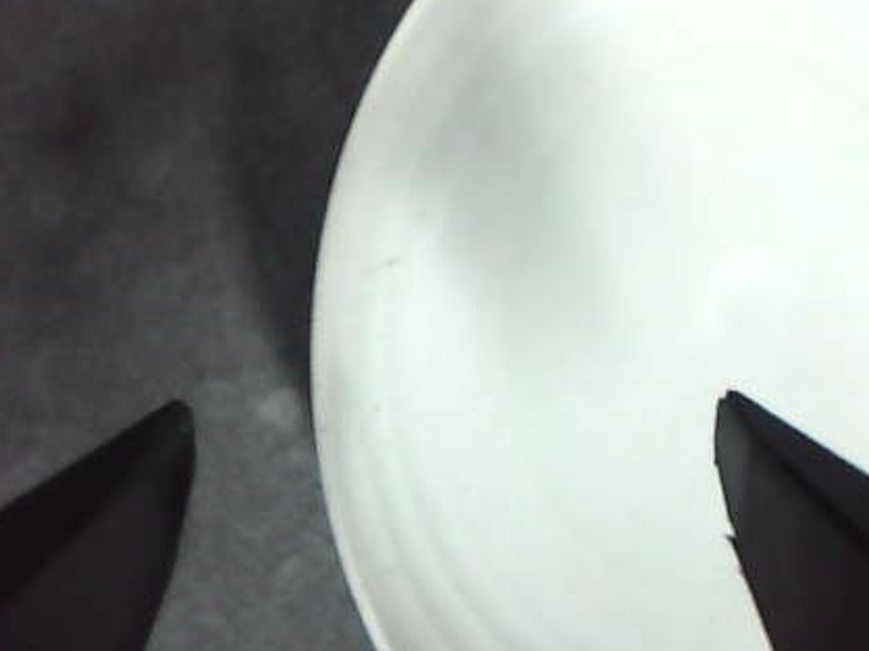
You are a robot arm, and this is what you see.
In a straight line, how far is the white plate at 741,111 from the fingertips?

Around 4.6 inches, I'd say.

